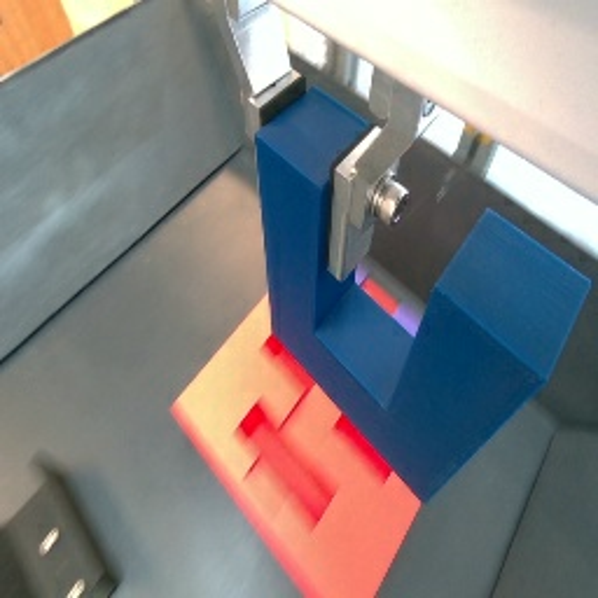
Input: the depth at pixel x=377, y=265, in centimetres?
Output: About 51.0 cm.
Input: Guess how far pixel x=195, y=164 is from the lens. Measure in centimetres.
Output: I'd estimate 57.4 cm.
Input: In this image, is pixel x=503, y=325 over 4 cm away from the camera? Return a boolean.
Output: true
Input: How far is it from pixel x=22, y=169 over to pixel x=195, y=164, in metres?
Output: The distance is about 0.225 m.
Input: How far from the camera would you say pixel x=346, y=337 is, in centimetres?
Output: Maybe 16.3 cm.
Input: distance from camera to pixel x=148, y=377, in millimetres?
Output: I'd estimate 447 mm.
